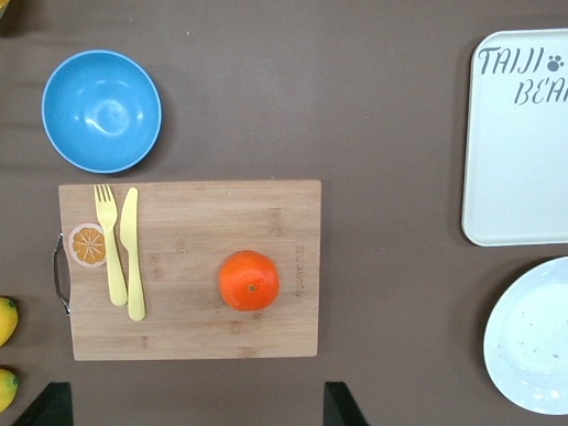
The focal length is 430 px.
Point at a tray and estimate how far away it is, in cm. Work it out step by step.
Pixel: (194, 222)
Opposite edges: (70, 272), (318, 268)
Span in pixels = sqrt((318 - 70)**2 + (272 - 268)**2) = 248 px
Physical span ~ 32.1 cm
Distance = focal length * physical span / span in pixels = 430 * 32.1 / 248 = 55.7 cm
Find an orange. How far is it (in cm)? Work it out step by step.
Pixel: (248, 277)
Opposite edges: (218, 280), (279, 280)
Span in pixels = 279 - 218 = 61 px
Physical span ~ 7.2 cm
Distance = focal length * physical span / span in pixels = 430 * 7.2 / 61 = 50.8 cm
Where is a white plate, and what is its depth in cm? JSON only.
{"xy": [528, 336], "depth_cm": 58.0}
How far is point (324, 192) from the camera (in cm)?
54.6
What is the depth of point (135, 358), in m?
0.57
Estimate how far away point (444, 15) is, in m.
0.51
